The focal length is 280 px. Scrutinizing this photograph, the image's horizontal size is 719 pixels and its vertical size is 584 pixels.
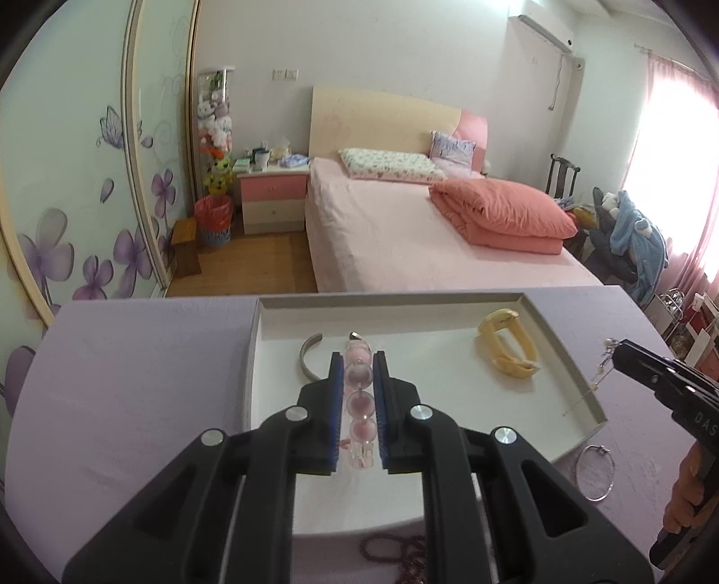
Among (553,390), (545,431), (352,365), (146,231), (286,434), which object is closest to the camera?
(286,434)

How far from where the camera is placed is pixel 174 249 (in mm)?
1296

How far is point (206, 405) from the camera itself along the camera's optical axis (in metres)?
0.194

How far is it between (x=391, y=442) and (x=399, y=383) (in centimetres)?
2.8

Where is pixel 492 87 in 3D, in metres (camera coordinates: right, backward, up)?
(1.165, -1.690, 1.798)

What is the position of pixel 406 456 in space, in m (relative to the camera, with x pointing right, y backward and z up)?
(0.013, -0.064, -0.044)

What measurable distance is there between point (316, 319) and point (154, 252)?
1.359m

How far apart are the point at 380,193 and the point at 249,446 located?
1500 millimetres

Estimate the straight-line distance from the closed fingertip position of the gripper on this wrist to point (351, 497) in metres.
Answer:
0.111

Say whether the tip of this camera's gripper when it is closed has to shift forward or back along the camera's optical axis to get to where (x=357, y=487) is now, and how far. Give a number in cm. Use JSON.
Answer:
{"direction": "forward", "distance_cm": 3.0}

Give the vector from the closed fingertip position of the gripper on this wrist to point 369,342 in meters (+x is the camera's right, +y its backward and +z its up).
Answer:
(0.011, -0.141, -0.014)

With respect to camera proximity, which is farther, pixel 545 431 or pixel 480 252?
pixel 480 252

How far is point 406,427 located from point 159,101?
5.677 ft

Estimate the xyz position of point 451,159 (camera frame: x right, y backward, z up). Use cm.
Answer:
(72.8, -189.0, 105.0)

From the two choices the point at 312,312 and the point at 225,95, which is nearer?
the point at 312,312

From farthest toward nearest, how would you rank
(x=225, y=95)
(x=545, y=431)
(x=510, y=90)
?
(x=510, y=90), (x=225, y=95), (x=545, y=431)

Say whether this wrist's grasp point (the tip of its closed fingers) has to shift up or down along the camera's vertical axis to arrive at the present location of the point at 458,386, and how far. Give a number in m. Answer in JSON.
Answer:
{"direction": "down", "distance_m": 0.054}

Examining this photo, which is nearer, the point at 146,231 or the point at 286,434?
the point at 286,434

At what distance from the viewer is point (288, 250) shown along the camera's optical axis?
5.554 feet

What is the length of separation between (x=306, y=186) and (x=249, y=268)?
2.126ft

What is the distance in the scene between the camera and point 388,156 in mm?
1740

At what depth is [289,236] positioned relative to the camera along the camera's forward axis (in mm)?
1823

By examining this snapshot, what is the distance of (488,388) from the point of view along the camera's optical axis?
24.1 cm

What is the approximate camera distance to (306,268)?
1.578 meters

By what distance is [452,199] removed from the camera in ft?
4.346

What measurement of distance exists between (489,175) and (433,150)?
790 mm

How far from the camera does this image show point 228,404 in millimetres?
200
